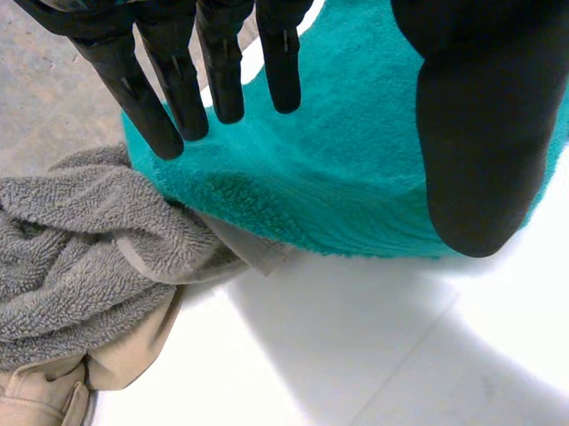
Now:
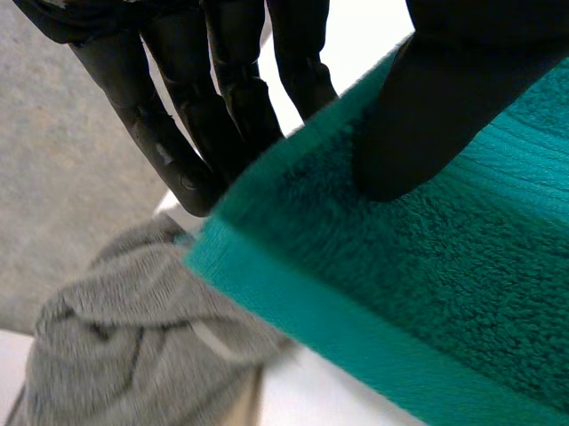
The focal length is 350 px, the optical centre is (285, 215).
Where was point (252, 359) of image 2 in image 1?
[165, 277]
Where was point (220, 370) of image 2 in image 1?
[132, 281]
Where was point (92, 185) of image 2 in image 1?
[67, 125]
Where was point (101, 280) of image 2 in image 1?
[37, 179]
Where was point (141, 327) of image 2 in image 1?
[66, 231]
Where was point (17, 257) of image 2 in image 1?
out of view
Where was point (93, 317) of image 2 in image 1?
[19, 211]
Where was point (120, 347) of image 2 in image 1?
[38, 245]
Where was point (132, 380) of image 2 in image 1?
[45, 278]
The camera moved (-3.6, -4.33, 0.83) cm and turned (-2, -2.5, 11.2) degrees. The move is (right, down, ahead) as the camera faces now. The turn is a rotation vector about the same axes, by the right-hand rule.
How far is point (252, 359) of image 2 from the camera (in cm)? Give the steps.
In image 1: (165, 277)
Lens distortion: small
Without the rotation = (165, 277) rotated by (2, 2.5, -11.2) degrees = (195, 284)
Disparity in y = 284 − 359 = -75 px
Pixels from centre = 284 − 215 = 69 px
Depth = (focal length × move down − pixels from centre × move ahead) / disparity = (350 × (-4.33) − 69 × 0.83) / (-75) = (-1515.5 − 57.27) / (-75) = -1572.77 / (-75) = 21.0 cm
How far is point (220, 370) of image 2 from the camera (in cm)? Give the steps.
In image 1: (132, 281)
Lens distortion: small
Without the rotation = (132, 281) rotated by (2, 2.5, -11.2) degrees = (165, 294)
Disparity in y = 294 − 370 = -76 px
Pixels from centre = 294 − 215 = 79 px
Depth = (focal length × move down − pixels from centre × move ahead) / disparity = (350 × (-4.33) − 79 × 0.83) / (-76) = (-1515.5 − 65.57) / (-76) = -1581.07 / (-76) = 20.8 cm
